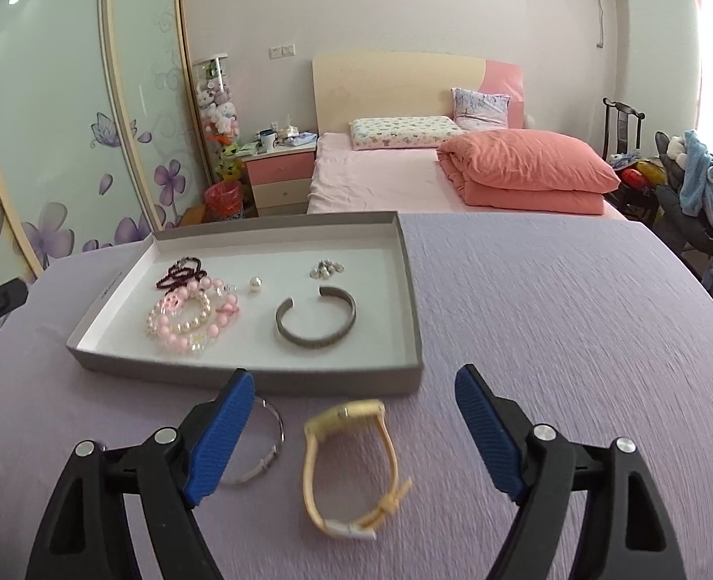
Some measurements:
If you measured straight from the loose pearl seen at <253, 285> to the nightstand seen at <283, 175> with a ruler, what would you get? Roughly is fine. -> 174 cm.
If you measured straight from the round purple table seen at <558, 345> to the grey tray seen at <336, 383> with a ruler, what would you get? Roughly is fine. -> 19 cm.
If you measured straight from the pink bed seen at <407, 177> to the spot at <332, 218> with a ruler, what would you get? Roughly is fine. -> 106 cm.
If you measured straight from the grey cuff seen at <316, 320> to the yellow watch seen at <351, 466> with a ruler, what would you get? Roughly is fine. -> 13 cm.
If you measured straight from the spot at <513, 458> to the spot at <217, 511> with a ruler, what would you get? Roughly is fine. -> 17 cm.
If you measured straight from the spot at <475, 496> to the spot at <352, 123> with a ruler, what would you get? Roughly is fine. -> 201 cm.
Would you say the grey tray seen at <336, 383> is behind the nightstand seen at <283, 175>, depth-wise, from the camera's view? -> Nope.
